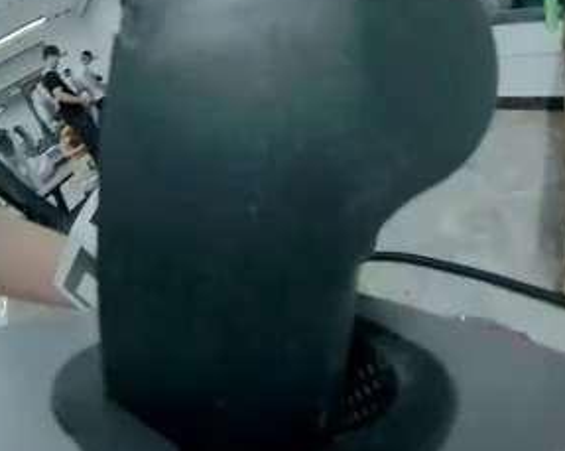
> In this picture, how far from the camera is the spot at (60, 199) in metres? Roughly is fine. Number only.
1.6
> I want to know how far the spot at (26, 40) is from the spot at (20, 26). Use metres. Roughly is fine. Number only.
0.4
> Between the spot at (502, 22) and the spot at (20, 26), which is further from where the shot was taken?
spot at (20, 26)
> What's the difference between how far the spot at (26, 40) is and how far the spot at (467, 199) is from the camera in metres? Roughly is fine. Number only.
2.1
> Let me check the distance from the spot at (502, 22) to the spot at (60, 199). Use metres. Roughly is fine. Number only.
2.9
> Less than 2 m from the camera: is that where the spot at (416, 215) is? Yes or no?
Yes.
